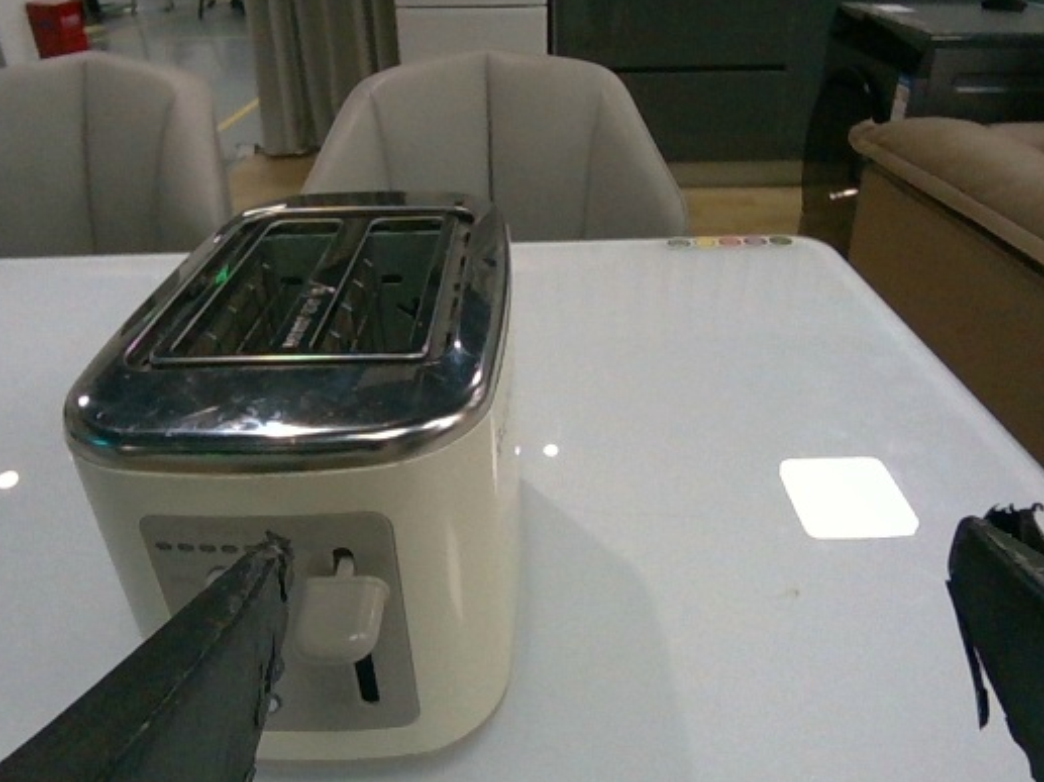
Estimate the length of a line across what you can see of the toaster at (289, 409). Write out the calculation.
Real size ≈ 27.2 cm
Edges: (282, 203), (301, 763)
Apparent size = √((301 - 282)² + (763 - 203)²) = 560 px
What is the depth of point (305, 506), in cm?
25.3
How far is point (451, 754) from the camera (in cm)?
36.1
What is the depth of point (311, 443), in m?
0.247
